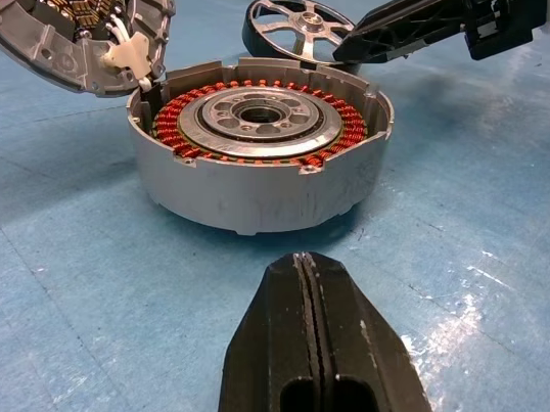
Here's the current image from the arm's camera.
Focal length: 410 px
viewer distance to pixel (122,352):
10.5 cm.
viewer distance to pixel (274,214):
12.4 cm.
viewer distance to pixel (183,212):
13.0 cm.
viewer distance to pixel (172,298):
12.0 cm.
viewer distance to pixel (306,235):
14.8 cm.
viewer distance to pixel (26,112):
20.1 cm.
